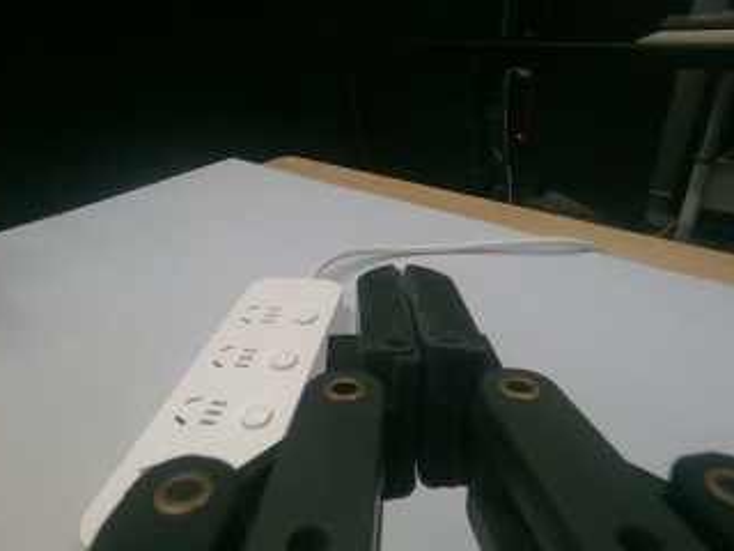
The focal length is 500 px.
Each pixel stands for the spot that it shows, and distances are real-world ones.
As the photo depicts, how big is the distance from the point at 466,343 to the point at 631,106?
2063mm

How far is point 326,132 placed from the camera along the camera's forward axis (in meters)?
1.477

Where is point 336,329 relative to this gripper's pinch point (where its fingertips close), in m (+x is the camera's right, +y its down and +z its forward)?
(-0.024, 0.028, 0.204)

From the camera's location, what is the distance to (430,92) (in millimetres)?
1588

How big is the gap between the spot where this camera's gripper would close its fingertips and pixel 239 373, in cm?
17.7

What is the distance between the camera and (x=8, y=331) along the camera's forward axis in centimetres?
36.0

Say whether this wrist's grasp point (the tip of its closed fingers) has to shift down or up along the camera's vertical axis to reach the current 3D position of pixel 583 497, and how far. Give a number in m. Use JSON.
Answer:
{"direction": "down", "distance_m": 0.016}

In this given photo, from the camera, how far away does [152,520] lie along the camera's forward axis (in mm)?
50

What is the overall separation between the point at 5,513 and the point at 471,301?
305 millimetres

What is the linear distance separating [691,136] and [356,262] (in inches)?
73.88

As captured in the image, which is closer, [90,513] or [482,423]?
[482,423]

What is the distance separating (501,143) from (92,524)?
2.100 metres

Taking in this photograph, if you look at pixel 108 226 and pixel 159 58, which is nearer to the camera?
pixel 108 226

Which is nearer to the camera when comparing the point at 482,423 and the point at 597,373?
the point at 482,423

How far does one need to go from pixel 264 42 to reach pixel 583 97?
1310 mm

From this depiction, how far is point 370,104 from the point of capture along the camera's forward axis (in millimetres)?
1506

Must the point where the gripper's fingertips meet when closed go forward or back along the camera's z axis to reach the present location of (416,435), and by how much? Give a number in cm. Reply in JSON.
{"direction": "back", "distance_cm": 3.2}

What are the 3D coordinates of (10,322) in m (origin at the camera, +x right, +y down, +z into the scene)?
(-0.275, 0.036, 0.371)

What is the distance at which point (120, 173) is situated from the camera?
2.992 ft

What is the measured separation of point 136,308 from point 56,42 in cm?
64.6

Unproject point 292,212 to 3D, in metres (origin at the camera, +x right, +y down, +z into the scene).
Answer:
(-0.082, -0.069, 0.546)

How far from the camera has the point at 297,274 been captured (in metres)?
0.424

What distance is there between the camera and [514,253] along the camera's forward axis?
0.444 m

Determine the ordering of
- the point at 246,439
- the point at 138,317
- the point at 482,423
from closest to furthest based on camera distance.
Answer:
the point at 482,423 < the point at 246,439 < the point at 138,317

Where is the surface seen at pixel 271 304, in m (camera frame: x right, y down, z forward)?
(-0.063, 0.019, 0.329)

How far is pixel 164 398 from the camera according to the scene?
11.63 inches

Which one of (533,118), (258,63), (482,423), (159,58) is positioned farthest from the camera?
(533,118)
